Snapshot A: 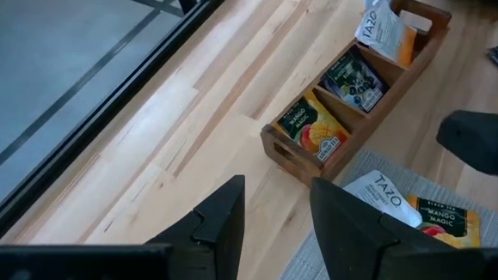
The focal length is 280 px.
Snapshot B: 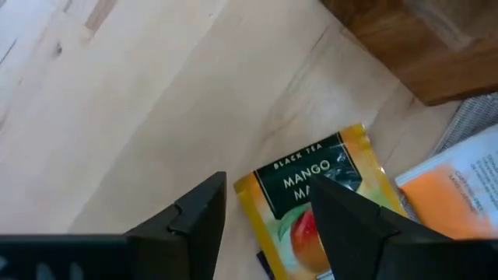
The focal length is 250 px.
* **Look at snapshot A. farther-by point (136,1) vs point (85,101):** 44.3 cm.
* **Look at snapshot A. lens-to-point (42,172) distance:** 34.5 cm.
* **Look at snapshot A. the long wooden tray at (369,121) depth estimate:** 27.7 cm.
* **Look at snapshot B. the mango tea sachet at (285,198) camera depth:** 11.1 cm.
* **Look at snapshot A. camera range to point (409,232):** 6.4 cm.
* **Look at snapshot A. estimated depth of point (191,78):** 40.6 cm.
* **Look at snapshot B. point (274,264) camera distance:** 11.0 cm.
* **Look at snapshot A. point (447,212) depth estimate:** 25.8 cm.
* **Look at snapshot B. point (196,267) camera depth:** 6.4 cm.
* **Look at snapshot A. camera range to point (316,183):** 10.0 cm.
